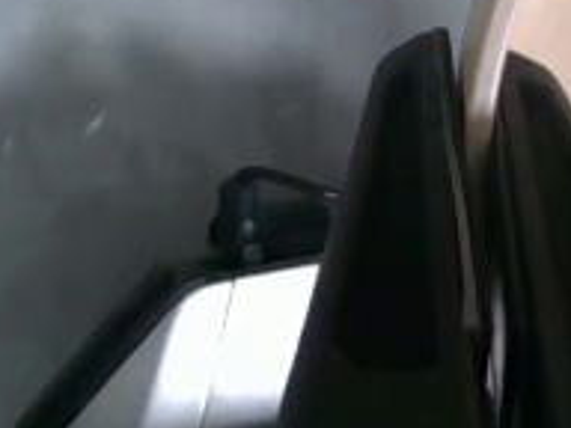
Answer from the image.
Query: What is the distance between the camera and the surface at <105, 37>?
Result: Maybe 73 cm.
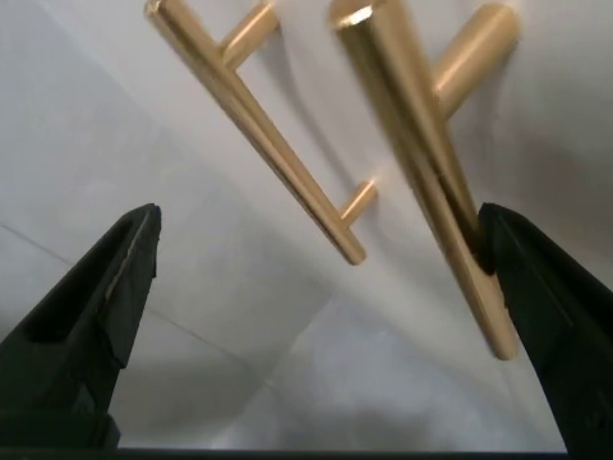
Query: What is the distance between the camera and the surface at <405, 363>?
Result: Maybe 74 cm.
